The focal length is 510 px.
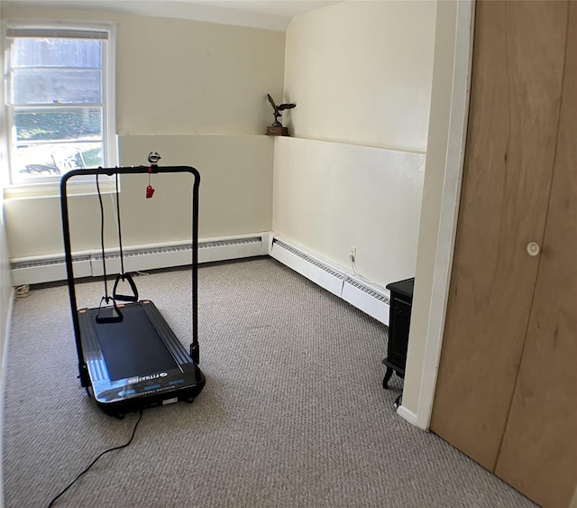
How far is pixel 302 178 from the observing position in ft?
13.9

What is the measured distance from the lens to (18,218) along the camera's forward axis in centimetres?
375

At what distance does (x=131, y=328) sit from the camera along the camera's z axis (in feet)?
9.98

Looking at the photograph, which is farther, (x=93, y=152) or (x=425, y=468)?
(x=93, y=152)

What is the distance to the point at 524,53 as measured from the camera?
67.6 inches

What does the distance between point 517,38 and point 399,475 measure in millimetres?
1685

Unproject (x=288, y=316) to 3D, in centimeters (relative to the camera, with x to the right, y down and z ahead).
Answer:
(0, 42, 348)

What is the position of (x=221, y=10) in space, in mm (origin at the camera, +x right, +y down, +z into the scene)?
(-528, -1915, 4008)

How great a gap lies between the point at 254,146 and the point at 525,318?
3.12 metres

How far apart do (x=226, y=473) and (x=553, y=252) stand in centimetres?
148

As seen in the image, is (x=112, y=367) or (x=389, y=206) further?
(x=389, y=206)

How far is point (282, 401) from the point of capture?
99.2 inches

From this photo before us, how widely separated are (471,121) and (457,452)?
4.53 feet

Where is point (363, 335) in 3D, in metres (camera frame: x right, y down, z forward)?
(0.48, 0.52, 3.23)

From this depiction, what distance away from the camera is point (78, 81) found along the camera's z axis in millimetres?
3918

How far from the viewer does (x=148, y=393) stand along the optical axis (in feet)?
7.84

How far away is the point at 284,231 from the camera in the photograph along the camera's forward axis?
182 inches

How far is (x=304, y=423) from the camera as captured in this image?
7.73 feet

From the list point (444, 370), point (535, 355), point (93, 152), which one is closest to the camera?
point (535, 355)

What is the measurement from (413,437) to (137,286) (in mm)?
2458

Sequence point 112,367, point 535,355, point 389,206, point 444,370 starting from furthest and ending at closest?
1. point 389,206
2. point 112,367
3. point 444,370
4. point 535,355

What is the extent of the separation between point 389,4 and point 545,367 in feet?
7.96

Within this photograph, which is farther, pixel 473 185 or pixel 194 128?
pixel 194 128
